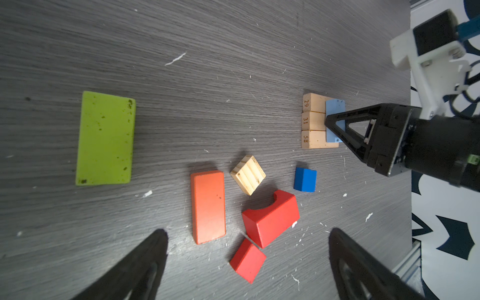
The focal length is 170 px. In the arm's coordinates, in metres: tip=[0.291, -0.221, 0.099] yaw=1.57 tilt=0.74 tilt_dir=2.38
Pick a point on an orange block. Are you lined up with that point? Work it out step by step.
Orange block: pixel (207, 206)
Spot straight below the gripper: (202, 205)
Offset right in the picture ~ 0.005 m
Offset up in the picture ~ -0.001 m
Picture right, in the arm's axes = (cos(yaw), sin(yaw)) = (cos(1.57), sin(1.57)) = (0.001, 1.000)
Picture up, in the arm's axes = (-sin(yaw), cos(yaw)) = (-1.000, 0.001)
Move = offset right * picture right + offset up * picture up = 0.005 * (0.001, 1.000) + (-0.001) * (-1.000, 0.001) = (0.001, 0.005) m
Goal = tip + move = (0.291, -0.221) + (0.001, 0.005) = (0.292, -0.216) m
Distance to move = sqrt(0.001**2 + 0.005**2) = 0.005 m
Lined up (within 0.02 m)? 0.005 < 0.02, so yes
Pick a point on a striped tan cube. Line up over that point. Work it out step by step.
Striped tan cube: pixel (248, 174)
Spot straight below the gripper: (202, 205)
Offset right in the picture ~ 0.051 m
Offset up in the picture ~ 0.023 m
Picture right, in the arm's axes = (cos(yaw), sin(yaw)) = (cos(1.57), sin(1.57)) = (0.001, 1.000)
Picture up, in the arm's axes = (-sin(yaw), cos(yaw)) = (-1.000, 0.001)
Move = offset right * picture right + offset up * picture up = 0.051 * (0.001, 1.000) + 0.023 * (-1.000, 0.001) = (-0.023, 0.051) m
Goal = tip + move = (0.291, -0.221) + (-0.023, 0.051) = (0.268, -0.170) m
Distance to move = sqrt((-0.023)**2 + 0.051**2) = 0.056 m
Lined up before the move (within 0.02 m)? 0.056 >= 0.02, so no
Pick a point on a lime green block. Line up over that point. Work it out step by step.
Lime green block: pixel (105, 137)
Spot straight below the gripper: (202, 205)
Offset right in the picture ~ -0.071 m
Offset up in the picture ~ 0.057 m
Picture right, in the arm's axes = (cos(yaw), sin(yaw)) = (cos(1.57), sin(1.57)) = (0.001, 1.000)
Picture up, in the arm's axes = (-sin(yaw), cos(yaw)) = (-1.000, 0.001)
Move = offset right * picture right + offset up * picture up = -0.071 * (0.001, 1.000) + 0.057 * (-1.000, 0.001) = (-0.057, -0.071) m
Goal = tip + move = (0.291, -0.221) + (-0.057, -0.071) = (0.234, -0.292) m
Distance to move = sqrt((-0.057)**2 + (-0.071)**2) = 0.091 m
Lined up before the move (within 0.02 m)? 0.091 >= 0.02, so no
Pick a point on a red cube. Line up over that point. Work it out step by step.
Red cube: pixel (248, 259)
Spot straight below the gripper: (202, 205)
Offset right in the picture ~ 0.052 m
Offset up in the picture ~ -0.063 m
Picture right, in the arm's axes = (cos(yaw), sin(yaw)) = (cos(1.57), sin(1.57)) = (0.001, 1.000)
Picture up, in the arm's axes = (-sin(yaw), cos(yaw)) = (-1.000, 0.001)
Move = offset right * picture right + offset up * picture up = 0.052 * (0.001, 1.000) + (-0.063) * (-1.000, 0.001) = (0.063, 0.052) m
Goal = tip + move = (0.291, -0.221) + (0.063, 0.052) = (0.354, -0.169) m
Distance to move = sqrt(0.063**2 + 0.052**2) = 0.082 m
Lined up before the move (within 0.02 m)? 0.082 >= 0.02, so no
